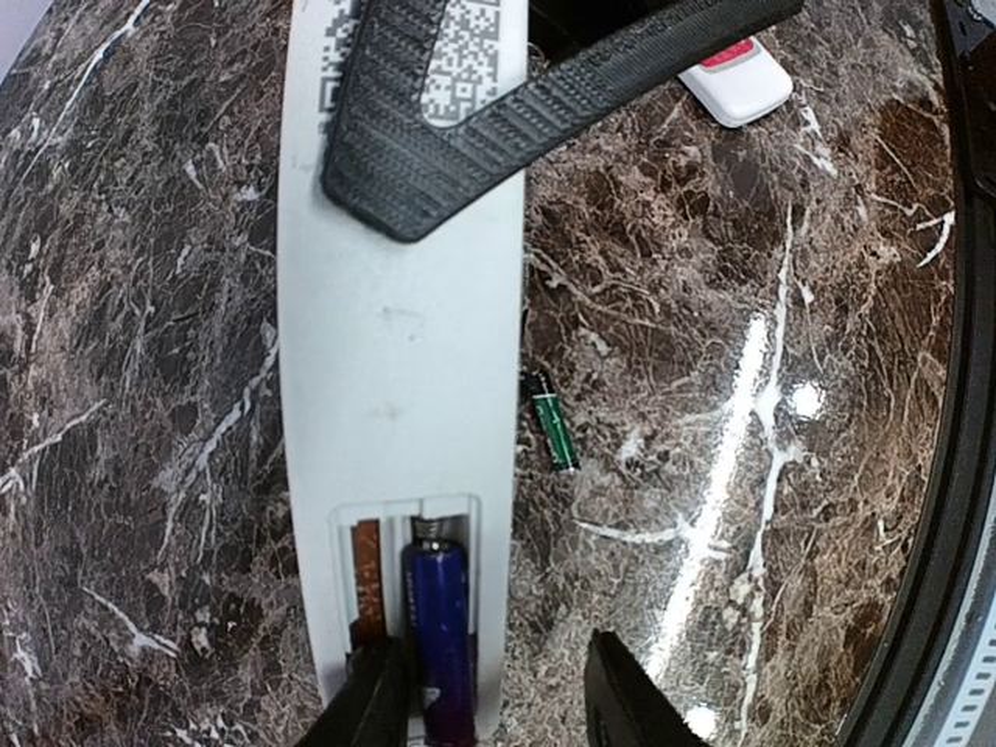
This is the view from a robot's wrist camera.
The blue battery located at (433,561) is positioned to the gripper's left.
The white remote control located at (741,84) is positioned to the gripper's right.
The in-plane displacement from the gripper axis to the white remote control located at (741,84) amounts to 124 millimeters to the right and 131 millimeters up.
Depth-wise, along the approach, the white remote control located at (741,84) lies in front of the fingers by 196 millimeters.
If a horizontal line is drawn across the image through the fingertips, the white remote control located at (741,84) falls above it.
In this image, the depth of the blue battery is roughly 83 millimeters.
